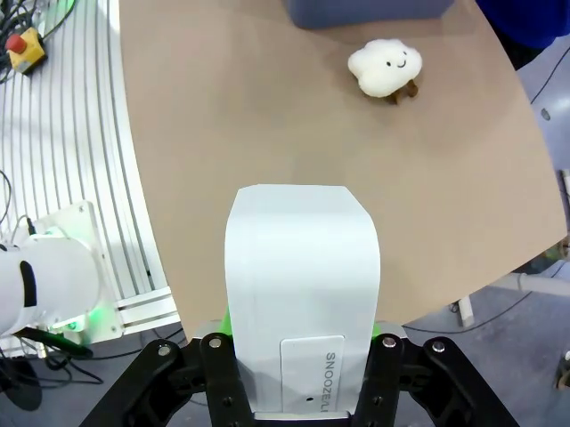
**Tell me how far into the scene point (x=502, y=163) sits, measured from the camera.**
13.5 in.

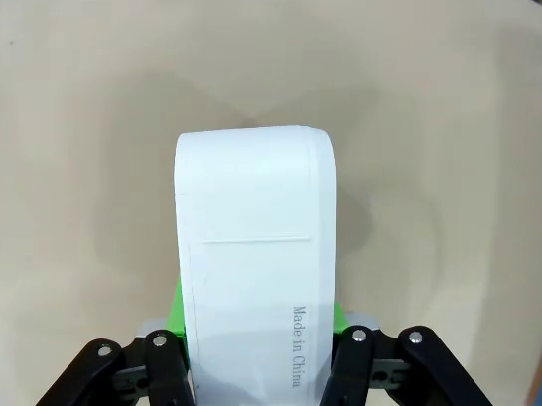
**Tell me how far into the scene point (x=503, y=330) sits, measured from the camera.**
8.3 in.

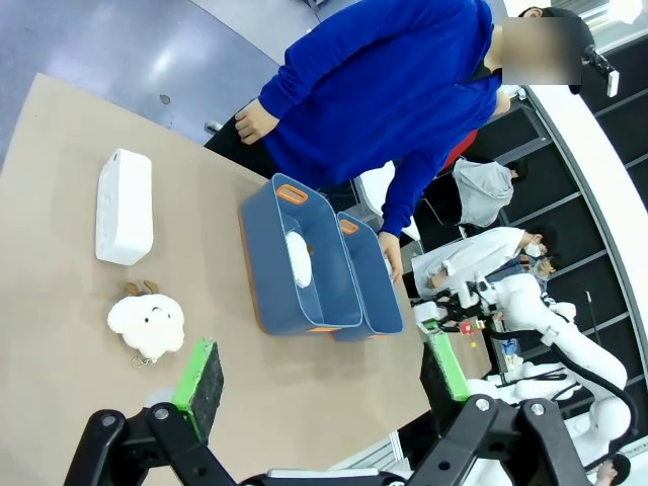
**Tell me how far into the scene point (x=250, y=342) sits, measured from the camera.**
21.9 in.

